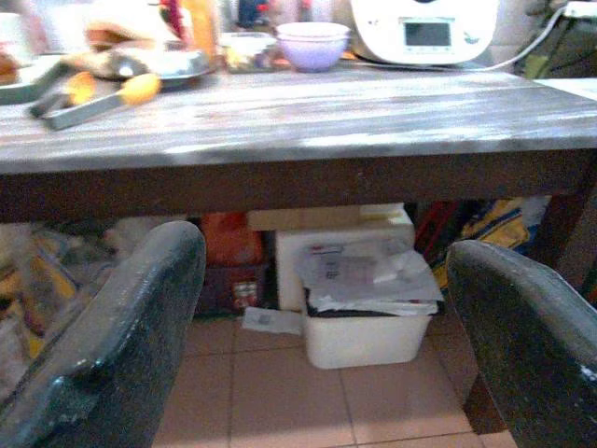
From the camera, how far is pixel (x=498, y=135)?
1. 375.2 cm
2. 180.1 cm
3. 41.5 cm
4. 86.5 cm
3
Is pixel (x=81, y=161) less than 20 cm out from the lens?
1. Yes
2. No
2
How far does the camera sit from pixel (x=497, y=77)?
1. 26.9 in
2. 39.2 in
1
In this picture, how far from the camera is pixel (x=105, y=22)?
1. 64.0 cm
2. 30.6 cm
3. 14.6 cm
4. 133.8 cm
1
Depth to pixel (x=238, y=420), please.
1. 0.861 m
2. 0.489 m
1
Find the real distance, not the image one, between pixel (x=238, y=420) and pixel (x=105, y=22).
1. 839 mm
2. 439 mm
1
